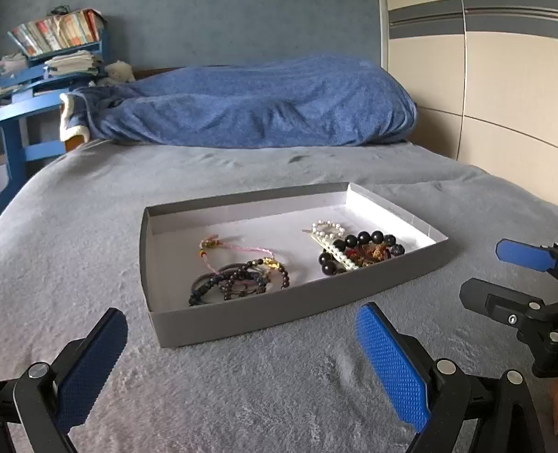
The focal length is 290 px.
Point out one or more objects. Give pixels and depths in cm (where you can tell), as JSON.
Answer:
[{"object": "pink cord bracelet", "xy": [228, 247]}, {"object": "wardrobe", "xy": [497, 62]}, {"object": "rumpled blue blanket", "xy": [252, 108], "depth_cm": 95.0}, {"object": "large black bead bracelet", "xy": [362, 242]}, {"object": "shallow grey cardboard tray", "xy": [242, 321], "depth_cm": 18.5}, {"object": "pearl clip", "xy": [341, 257], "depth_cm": 26.9}]

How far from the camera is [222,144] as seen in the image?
93.1cm

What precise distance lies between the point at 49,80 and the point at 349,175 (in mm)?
1294

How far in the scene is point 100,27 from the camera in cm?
109.0

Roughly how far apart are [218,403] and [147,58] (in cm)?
180.6

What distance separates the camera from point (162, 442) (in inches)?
4.36

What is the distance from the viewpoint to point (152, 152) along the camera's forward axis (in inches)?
30.42

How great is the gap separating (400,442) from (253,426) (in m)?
0.086

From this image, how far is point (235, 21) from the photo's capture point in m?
1.421

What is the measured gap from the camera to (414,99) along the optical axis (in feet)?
5.350

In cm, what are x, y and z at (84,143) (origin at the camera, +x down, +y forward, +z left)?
(-28.6, 76.6, 64.5)

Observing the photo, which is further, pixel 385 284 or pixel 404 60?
pixel 404 60

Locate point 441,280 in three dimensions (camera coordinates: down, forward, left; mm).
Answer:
(54, 261, -172)

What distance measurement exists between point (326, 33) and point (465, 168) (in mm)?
1427

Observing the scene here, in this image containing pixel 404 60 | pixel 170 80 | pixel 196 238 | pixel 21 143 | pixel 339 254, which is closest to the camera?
pixel 339 254

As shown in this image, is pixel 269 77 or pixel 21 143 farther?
pixel 21 143

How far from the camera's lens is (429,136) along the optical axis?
62.03 inches

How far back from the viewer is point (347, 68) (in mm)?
1087
